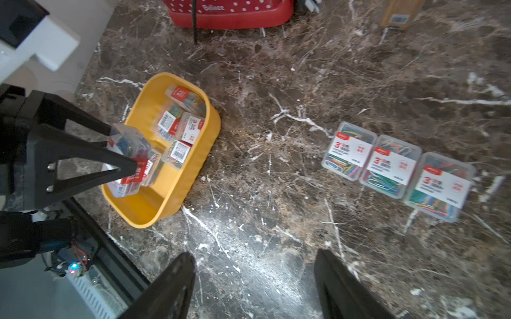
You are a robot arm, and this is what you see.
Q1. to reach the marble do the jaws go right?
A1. Yes

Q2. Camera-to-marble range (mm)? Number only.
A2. 261

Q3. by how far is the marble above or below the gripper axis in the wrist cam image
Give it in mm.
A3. 62 up

